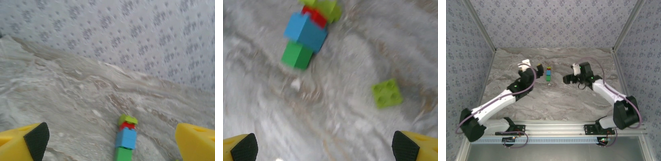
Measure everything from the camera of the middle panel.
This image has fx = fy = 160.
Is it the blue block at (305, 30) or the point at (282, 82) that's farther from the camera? The point at (282, 82)
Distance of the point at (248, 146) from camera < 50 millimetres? No
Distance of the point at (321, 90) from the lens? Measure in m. Approximately 0.259 metres
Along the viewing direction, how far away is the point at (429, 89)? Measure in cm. Approximately 20.8 centimetres
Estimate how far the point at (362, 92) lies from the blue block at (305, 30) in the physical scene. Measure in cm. Approximately 12.5 centimetres
